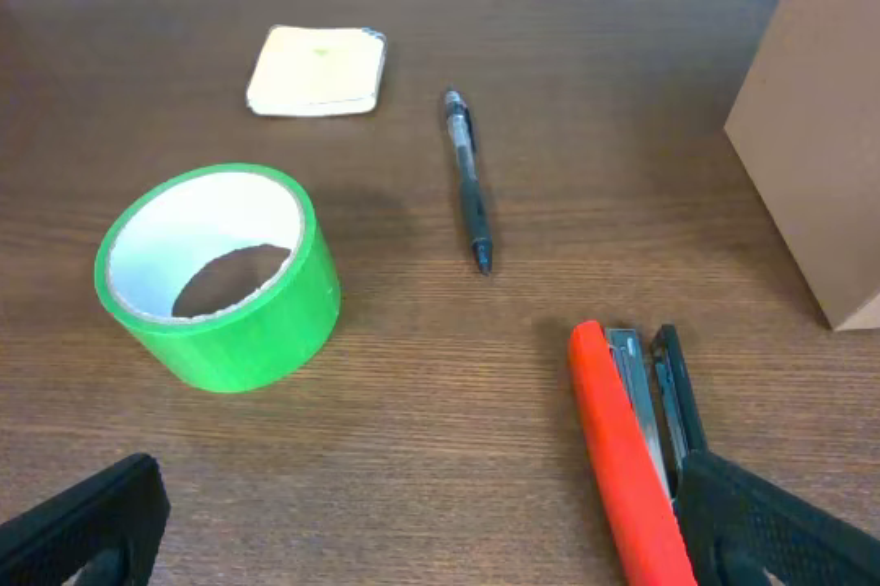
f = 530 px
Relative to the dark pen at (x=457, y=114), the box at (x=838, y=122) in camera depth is closer.
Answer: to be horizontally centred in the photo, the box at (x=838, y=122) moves left.
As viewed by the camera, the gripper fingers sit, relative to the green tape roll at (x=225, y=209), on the right.
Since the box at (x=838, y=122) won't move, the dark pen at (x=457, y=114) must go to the right in the image to meet it.
